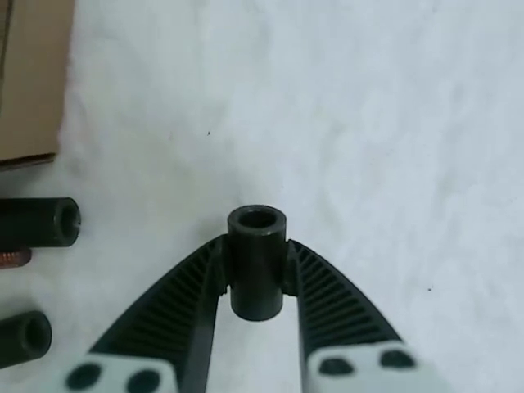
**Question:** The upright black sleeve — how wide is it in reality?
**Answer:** 17 millimeters

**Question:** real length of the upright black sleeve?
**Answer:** 39 millimeters

